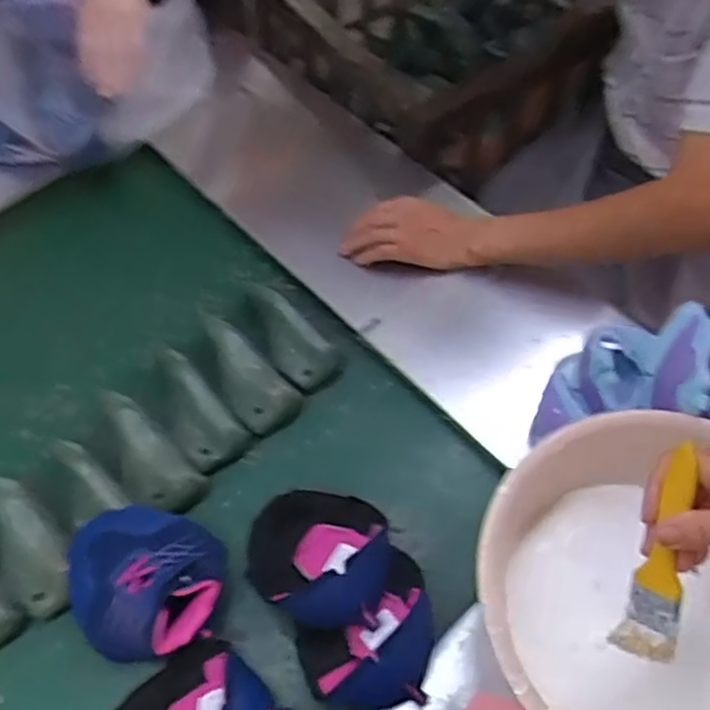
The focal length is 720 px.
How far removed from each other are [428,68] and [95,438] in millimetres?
1047

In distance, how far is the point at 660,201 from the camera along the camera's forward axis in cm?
80.0

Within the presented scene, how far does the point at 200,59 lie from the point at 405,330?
0.514 meters

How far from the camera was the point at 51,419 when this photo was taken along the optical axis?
819 millimetres

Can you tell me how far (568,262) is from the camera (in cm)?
89.4

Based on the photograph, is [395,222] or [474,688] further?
[395,222]

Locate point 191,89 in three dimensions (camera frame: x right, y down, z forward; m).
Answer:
(-0.240, -0.390, 1.065)

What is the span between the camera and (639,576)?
0.508 m

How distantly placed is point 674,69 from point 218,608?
2.566 feet

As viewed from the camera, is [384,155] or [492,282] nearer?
[492,282]

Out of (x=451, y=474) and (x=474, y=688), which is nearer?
(x=474, y=688)

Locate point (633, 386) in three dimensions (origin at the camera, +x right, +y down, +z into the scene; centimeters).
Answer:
(27.3, 3.1, 71.1)

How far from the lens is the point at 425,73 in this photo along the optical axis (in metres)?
1.461

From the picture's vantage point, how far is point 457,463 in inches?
31.18

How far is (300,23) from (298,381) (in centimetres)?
66.1

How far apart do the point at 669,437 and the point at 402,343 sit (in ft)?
1.060

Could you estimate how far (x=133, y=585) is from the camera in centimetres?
68.1

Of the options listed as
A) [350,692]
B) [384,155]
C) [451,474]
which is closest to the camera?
[350,692]

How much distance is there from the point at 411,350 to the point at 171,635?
1.342ft

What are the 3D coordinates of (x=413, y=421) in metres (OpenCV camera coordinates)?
(0.066, 0.075, 0.817)

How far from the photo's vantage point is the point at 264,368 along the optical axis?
825 millimetres

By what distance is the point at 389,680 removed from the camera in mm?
637

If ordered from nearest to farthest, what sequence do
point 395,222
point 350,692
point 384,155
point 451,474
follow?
point 350,692
point 451,474
point 395,222
point 384,155
